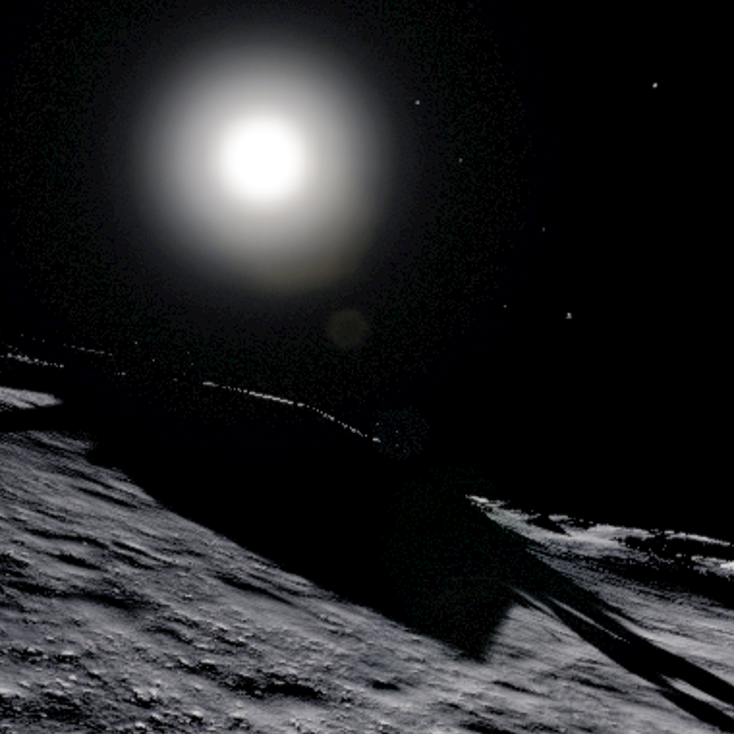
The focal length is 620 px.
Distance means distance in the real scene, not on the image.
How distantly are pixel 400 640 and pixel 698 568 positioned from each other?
43.8m

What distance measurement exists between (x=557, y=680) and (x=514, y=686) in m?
1.36

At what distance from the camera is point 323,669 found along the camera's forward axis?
6.76m

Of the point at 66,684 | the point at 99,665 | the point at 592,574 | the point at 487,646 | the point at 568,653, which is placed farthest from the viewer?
the point at 592,574

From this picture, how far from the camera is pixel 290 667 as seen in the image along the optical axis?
650cm

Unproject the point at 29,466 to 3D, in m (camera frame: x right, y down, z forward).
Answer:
(-6.43, 1.94, 11.83)

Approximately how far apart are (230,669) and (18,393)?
2035cm

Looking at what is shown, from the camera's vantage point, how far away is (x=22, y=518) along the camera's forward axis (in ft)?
27.8

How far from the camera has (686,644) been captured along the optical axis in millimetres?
17332

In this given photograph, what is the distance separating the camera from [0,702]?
4201 mm

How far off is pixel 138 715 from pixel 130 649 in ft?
3.73

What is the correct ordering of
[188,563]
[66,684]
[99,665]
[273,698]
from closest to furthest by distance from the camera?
[66,684], [99,665], [273,698], [188,563]

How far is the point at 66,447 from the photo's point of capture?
1530 centimetres

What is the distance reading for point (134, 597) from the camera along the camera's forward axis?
6.98 meters

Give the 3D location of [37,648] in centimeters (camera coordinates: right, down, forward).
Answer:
(-273, 235, 511)

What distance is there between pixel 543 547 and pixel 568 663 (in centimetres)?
3011

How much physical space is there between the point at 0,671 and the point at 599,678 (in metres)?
9.14

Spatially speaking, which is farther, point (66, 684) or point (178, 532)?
point (178, 532)

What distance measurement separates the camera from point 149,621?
6467 millimetres

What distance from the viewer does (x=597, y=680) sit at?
32.8 feet

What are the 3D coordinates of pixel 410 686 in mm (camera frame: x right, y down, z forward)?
(509, 3733, 7115)

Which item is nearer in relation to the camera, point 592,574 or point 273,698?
point 273,698
